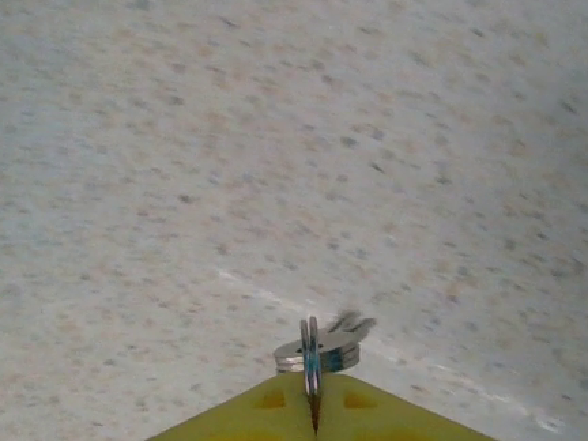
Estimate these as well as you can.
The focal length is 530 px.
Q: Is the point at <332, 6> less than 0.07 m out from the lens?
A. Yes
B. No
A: B. No
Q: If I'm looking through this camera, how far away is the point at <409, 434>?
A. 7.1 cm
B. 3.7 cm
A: A. 7.1 cm
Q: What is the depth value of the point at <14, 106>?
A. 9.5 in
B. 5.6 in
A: A. 9.5 in
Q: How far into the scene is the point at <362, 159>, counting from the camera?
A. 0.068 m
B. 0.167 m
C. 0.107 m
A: B. 0.167 m
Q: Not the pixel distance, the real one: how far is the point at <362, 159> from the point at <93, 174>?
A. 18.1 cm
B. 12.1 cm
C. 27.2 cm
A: B. 12.1 cm
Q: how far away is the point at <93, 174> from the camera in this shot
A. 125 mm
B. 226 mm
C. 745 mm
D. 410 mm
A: B. 226 mm
